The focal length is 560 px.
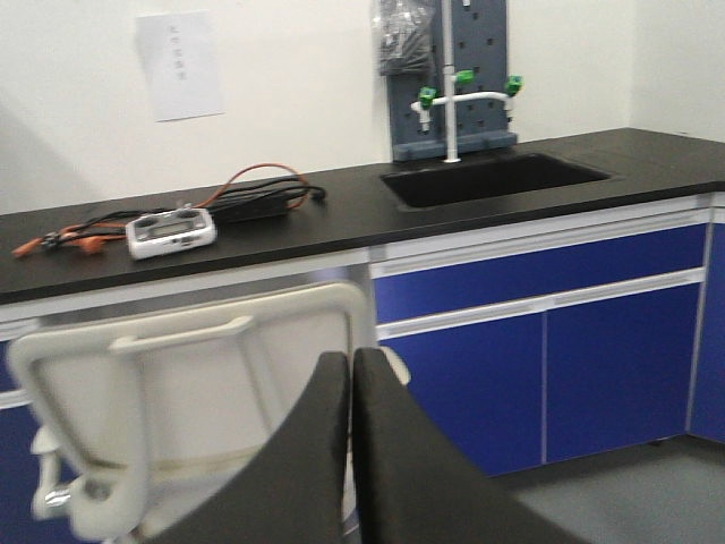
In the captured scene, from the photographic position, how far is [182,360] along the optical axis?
0.66 metres

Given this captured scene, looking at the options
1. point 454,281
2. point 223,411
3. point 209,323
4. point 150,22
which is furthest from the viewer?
point 150,22

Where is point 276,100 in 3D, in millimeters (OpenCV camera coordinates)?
(-221, -447, 1704)

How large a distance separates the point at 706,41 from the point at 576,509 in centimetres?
128.3

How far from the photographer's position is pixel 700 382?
4.560 feet

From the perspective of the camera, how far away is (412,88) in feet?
5.63

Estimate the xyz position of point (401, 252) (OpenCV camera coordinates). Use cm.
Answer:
(10.8, 1.1, 115.4)

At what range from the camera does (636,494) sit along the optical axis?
1380mm

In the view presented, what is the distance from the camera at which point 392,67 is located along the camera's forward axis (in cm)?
166.5

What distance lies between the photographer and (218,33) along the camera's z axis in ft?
5.29

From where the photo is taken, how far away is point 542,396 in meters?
1.34

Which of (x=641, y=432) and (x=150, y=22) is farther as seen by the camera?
(x=150, y=22)

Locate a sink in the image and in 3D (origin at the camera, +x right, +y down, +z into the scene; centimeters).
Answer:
(492, 179), at (41.9, -19.7, 164.2)

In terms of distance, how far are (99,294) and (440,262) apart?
0.68 metres

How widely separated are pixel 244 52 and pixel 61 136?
582mm

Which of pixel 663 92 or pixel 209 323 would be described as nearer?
pixel 209 323

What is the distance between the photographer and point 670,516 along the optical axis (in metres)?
1.30

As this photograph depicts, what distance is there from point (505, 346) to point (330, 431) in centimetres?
126.0

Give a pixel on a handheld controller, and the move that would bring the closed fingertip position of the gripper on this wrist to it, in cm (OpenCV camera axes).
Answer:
(170, 231), offset (-36.4, -6.1, 101.6)
